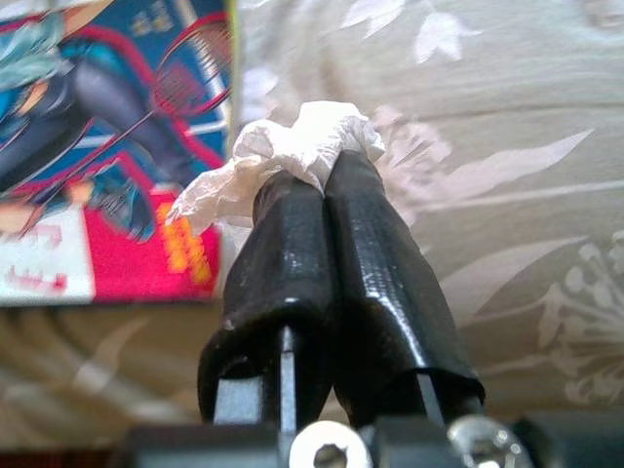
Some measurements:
(1) Estimate how far from the lens the crumpled white tissue at x=284, y=156 is.
Solution: About 8.0 centimetres from the camera.
(2) Need the farther of pixel x=341, y=210 and pixel x=604, y=108 from the camera.
Solution: Pixel x=604, y=108 is the more distant one.
(3) Estimate how far the crumpled white tissue at x=284, y=156 lies from pixel x=125, y=376 in the physical scene.
Solution: It comes to 13.6 centimetres.
(4) Can you tell how far pixel x=556, y=265 is from the camera?
Solution: That's 15.3 centimetres.
(5) Camera distance of pixel x=456, y=204?
Solution: The camera is 16.1 centimetres from pixel x=456, y=204.
(6) Give me the depth of pixel x=125, y=376.
Solution: Looks like 16.5 centimetres.
